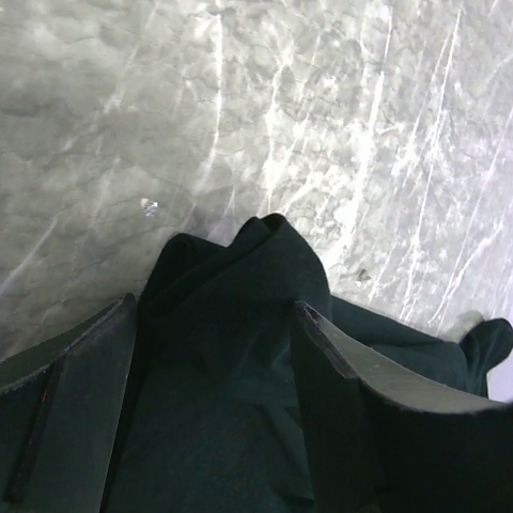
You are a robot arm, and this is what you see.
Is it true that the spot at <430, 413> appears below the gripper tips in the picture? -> yes
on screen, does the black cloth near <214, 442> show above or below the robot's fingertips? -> below
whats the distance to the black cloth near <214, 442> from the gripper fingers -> ~83 mm
